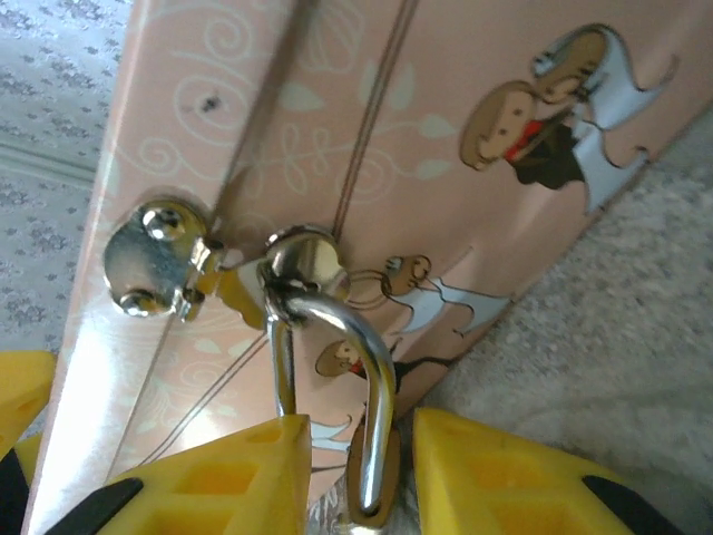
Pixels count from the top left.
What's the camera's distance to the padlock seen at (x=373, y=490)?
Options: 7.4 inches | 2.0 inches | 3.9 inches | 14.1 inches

3.9 inches

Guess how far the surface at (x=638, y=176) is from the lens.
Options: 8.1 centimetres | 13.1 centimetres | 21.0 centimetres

8.1 centimetres

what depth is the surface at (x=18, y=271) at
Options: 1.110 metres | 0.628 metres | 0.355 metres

0.628 metres

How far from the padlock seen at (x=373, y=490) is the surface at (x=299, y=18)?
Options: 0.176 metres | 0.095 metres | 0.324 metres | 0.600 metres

0.095 metres

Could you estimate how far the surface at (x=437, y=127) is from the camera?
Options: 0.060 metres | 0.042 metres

0.060 metres

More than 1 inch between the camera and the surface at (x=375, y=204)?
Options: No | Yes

Yes

